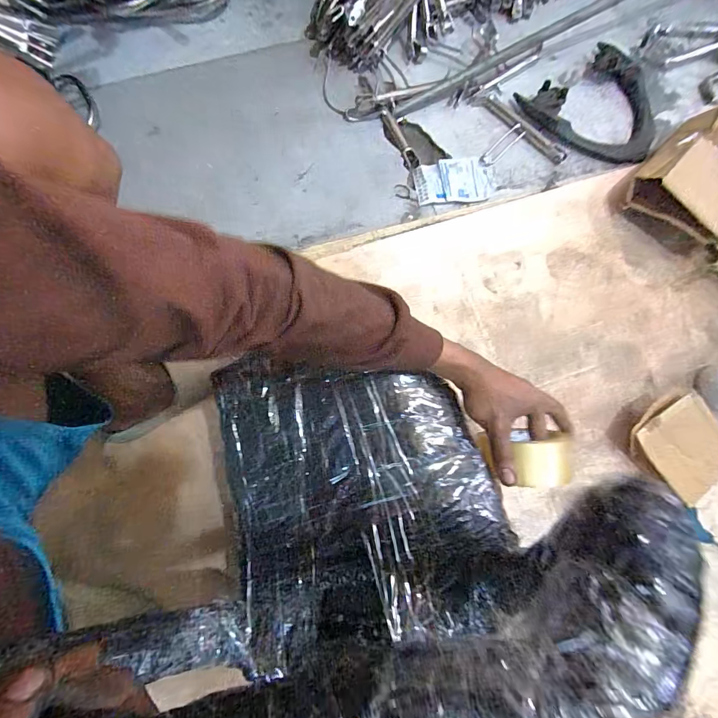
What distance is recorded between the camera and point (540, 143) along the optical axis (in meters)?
0.848

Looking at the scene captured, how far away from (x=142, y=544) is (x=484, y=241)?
791 millimetres

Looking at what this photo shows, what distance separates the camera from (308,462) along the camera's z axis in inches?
17.02

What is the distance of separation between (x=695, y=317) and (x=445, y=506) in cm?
69.2

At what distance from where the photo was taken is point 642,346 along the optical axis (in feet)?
2.268

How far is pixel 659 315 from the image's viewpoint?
712 millimetres

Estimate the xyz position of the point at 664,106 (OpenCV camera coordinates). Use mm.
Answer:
(736, -607, 909)

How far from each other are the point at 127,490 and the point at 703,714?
37.10 inches

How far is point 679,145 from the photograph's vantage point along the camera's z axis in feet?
2.388

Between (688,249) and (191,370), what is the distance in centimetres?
95.7

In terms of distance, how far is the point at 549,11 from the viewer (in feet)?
3.317

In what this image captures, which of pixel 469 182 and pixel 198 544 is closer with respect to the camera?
pixel 198 544

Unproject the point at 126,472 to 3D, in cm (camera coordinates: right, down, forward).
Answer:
(-38.6, 18.8, 62.4)

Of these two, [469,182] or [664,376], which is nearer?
[664,376]

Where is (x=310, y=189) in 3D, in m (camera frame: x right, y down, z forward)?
(-0.105, -0.369, 0.820)

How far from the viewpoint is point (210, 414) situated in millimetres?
647

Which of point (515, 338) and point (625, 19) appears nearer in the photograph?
point (515, 338)

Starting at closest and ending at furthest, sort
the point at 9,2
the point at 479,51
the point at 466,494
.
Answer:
the point at 466,494 < the point at 9,2 < the point at 479,51

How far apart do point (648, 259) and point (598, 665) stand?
85.7 centimetres

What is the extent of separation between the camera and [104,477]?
0.617m

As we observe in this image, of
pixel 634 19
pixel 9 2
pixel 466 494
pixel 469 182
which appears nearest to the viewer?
pixel 466 494

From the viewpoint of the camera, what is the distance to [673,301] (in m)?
0.721

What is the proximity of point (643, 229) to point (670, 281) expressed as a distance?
11.9 cm
